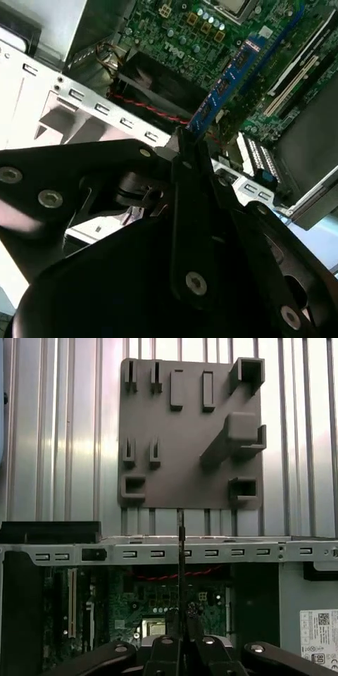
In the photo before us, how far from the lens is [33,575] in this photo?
0.32 meters

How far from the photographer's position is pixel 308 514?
1.362 feet

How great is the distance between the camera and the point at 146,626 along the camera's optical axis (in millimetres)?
365

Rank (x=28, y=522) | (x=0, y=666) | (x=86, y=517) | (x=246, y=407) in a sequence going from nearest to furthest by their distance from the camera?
(x=0, y=666) < (x=28, y=522) < (x=86, y=517) < (x=246, y=407)

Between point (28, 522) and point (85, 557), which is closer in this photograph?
point (85, 557)

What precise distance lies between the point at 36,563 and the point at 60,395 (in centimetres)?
28.0

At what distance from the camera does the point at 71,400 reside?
40.0 centimetres

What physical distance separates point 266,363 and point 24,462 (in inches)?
15.33

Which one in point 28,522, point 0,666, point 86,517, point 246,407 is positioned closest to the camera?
point 0,666

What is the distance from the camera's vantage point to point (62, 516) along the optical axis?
0.39 metres

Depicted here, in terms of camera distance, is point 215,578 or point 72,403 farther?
point 72,403

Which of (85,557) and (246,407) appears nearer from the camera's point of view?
(85,557)

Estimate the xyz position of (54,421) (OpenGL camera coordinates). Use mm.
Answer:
(-164, 122, -396)

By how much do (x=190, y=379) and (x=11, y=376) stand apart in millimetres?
258

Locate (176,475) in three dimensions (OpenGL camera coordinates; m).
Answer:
(0.010, 0.044, -0.399)

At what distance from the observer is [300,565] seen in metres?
0.25

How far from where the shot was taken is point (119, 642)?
0.11m

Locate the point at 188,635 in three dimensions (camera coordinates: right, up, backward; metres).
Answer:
(0.009, -0.059, -0.128)

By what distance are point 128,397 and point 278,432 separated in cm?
23.0

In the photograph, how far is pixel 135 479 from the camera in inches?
14.37

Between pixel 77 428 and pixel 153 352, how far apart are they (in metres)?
0.16

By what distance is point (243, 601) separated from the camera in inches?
13.36

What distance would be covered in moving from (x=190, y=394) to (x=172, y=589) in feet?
0.91
